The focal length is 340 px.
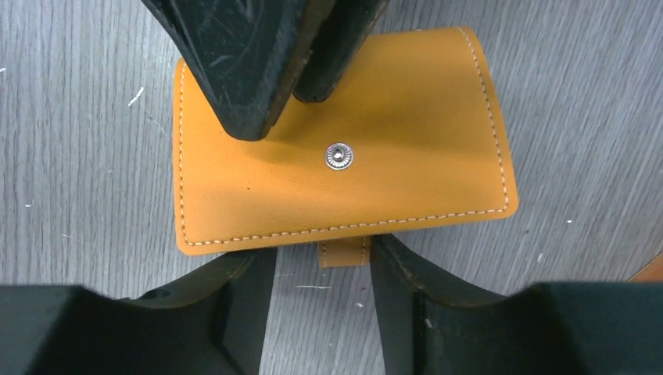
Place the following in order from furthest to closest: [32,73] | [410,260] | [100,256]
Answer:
[100,256] > [32,73] > [410,260]

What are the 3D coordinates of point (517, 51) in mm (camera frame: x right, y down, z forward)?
(79, -59, 140)

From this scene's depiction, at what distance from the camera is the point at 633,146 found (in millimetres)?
151

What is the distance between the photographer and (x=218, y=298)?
0.073m

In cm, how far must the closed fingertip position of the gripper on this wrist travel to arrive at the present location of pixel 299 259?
2.0

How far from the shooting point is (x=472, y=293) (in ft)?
0.240

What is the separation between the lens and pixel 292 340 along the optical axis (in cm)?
17.0

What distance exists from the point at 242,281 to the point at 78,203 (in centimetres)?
10.6

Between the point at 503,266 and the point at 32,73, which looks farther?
the point at 503,266

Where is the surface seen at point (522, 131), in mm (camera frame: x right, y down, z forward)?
(86, -26, 148)

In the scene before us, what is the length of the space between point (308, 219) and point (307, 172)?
0.048 ft

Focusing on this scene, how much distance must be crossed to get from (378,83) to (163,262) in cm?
12.5

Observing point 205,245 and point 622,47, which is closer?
point 205,245

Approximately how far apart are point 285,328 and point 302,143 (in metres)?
0.105

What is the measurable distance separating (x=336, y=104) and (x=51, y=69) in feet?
0.390

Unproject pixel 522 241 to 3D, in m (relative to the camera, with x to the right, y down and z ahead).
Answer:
(0.094, 0.024, 0.161)

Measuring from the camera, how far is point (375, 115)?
4.18 inches

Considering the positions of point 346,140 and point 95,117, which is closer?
point 346,140

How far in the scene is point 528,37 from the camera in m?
0.138

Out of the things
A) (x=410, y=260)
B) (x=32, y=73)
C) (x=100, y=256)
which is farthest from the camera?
(x=100, y=256)

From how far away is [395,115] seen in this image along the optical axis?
106mm

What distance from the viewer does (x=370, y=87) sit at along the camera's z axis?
4.23 inches

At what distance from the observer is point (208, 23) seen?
6.8 centimetres

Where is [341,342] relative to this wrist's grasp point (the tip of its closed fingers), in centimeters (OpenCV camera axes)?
(1.0, 5.9, 2.2)

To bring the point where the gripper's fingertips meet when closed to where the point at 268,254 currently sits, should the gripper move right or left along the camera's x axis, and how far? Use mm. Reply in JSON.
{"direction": "left", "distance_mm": 19}

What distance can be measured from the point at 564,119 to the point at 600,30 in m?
0.037

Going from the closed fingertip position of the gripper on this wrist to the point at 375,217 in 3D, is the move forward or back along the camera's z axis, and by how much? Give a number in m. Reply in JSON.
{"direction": "back", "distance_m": 0.047}
